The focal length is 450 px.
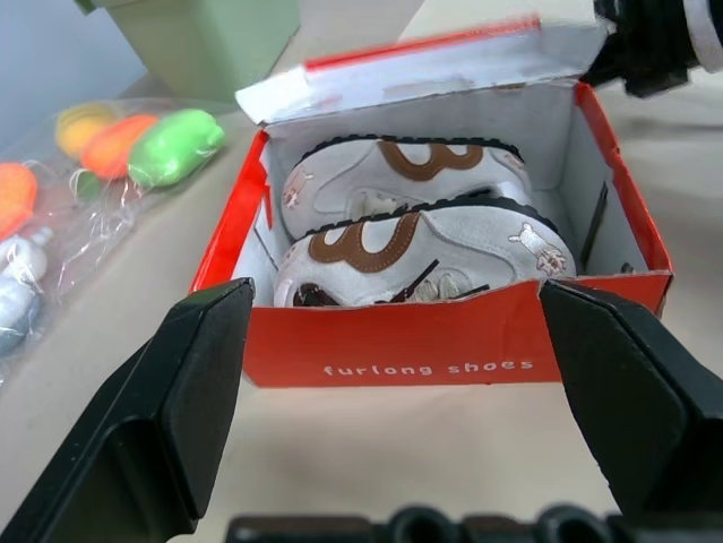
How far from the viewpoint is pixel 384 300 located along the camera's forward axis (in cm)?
20.9

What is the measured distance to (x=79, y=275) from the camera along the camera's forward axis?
13.47 inches

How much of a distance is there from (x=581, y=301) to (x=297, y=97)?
0.244 meters

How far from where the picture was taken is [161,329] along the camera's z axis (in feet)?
0.235

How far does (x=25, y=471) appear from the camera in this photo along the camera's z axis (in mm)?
250

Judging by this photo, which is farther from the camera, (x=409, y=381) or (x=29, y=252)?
(x=29, y=252)

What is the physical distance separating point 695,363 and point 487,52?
23.6 cm

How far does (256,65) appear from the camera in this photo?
491 mm

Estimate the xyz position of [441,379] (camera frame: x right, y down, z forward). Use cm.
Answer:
(4.0, 5.4, 22.1)

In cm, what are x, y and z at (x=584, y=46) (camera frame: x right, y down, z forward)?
(12.0, -12.1, 23.7)

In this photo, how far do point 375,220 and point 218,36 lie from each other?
32.0 cm

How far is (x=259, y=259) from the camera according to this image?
25.9cm

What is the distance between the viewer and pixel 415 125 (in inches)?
10.57

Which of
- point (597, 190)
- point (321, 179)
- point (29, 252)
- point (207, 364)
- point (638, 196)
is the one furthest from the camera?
point (29, 252)

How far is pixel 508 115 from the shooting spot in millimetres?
255

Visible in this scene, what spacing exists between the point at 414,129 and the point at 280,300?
132 millimetres

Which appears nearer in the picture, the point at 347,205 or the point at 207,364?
the point at 207,364

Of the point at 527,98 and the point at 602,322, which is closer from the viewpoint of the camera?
the point at 602,322

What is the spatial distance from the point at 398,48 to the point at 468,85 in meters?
0.050

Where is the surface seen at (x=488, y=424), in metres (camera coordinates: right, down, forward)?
(0.059, 0.072, 0.206)

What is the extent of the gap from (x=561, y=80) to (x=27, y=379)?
38.4 centimetres

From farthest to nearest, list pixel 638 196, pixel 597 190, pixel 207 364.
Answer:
1. pixel 597 190
2. pixel 638 196
3. pixel 207 364

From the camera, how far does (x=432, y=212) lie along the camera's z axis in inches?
8.60
